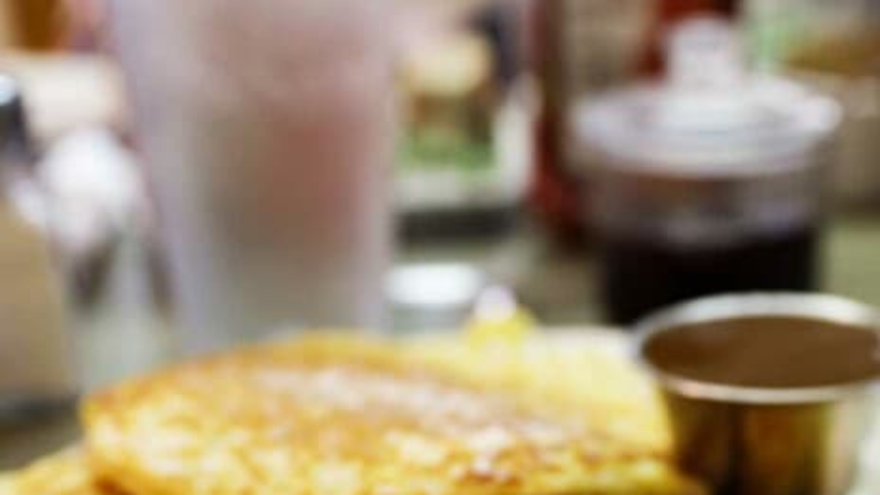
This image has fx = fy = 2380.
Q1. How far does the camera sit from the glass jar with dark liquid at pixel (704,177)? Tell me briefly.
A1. Roughly 64.5cm from the viewpoint.

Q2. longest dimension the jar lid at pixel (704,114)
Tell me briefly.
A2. I'd guess 7.3cm.

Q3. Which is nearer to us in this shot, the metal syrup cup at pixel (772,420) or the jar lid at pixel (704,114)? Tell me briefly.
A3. It looks like the metal syrup cup is nearer.

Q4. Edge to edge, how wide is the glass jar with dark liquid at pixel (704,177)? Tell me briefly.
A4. I'd put it at 8.2cm.

